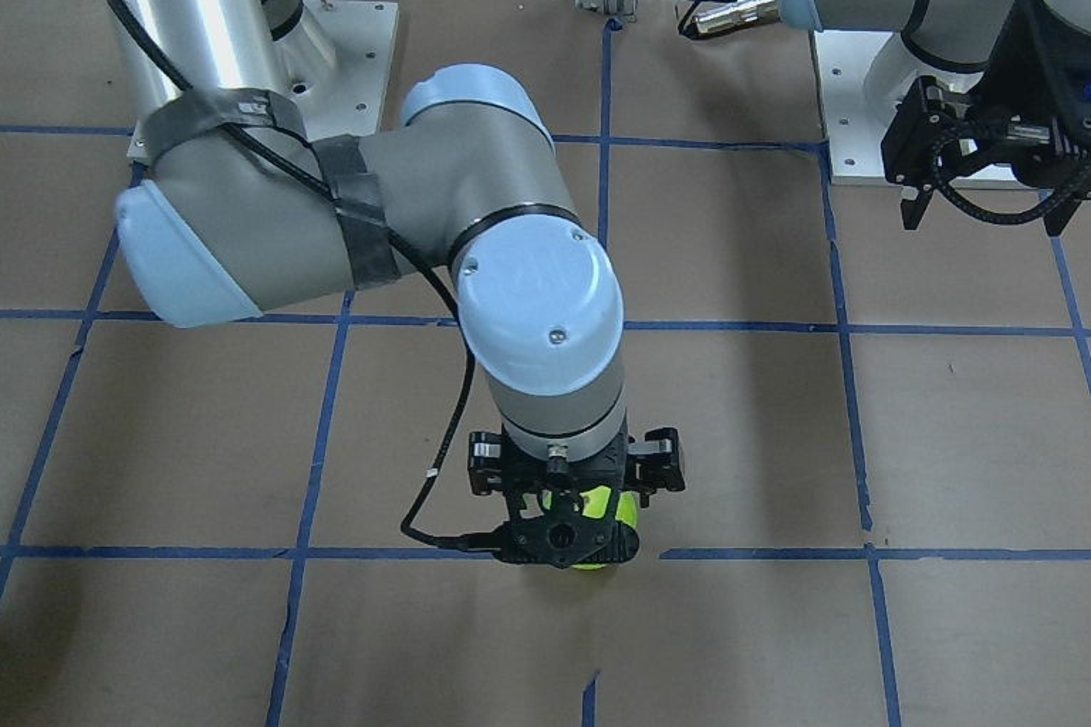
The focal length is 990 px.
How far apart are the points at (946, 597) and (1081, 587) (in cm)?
12.2
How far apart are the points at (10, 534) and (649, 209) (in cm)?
65.5
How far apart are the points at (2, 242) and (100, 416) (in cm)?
24.5
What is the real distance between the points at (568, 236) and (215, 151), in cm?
18.2
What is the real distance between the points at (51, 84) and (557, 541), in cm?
91.8
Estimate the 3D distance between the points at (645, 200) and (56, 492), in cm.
61.5
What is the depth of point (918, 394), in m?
0.946
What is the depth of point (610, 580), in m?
0.836
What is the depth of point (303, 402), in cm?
91.2
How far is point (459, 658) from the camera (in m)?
0.801
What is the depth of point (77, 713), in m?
0.769
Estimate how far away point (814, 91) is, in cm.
113.7
